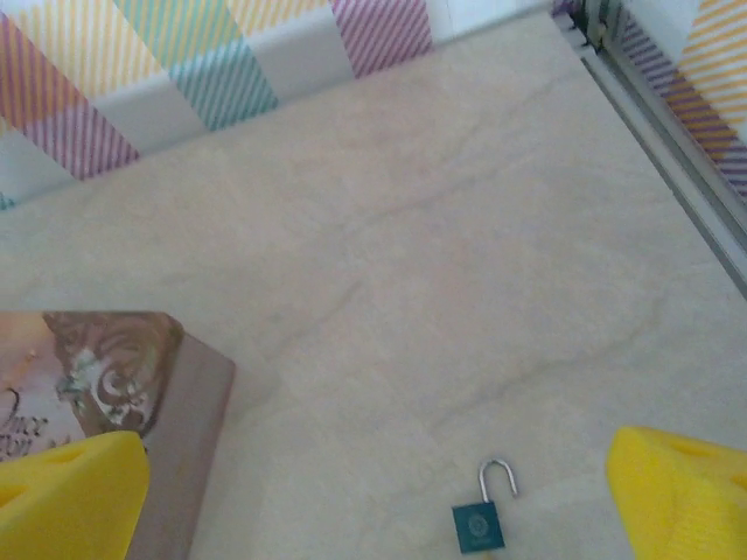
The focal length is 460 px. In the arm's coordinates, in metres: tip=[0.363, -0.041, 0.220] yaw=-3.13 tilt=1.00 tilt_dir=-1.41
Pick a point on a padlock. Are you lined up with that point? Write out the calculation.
Padlock: at (475, 519)
Going straight down, the gripper lands at: (459, 513)
Gap right in the picture ≈ 0.009 m
Gap up in the picture ≈ -0.003 m
Picture right, in the arm's axes = (cos(yaw), sin(yaw)) = (cos(-3.13), sin(-3.13)) = (-1.000, -0.012)
Picture up, in the arm's axes = (-sin(yaw), cos(yaw)) = (0.012, -1.000)
Move = gap right · picture right + gap up · picture up = 0.009 · (-1.000, -0.012) + (-0.003) · (0.012, -1.000) = (-0.009, 0.003) m
New position = tip + move = (0.363, -0.041) + (-0.009, 0.003) = (0.354, -0.038) m
Distance to move = √((-0.009)² + 0.003²) = 0.009 m
Lined up (within 0.02 m)? 0.009 < 0.02, so yes
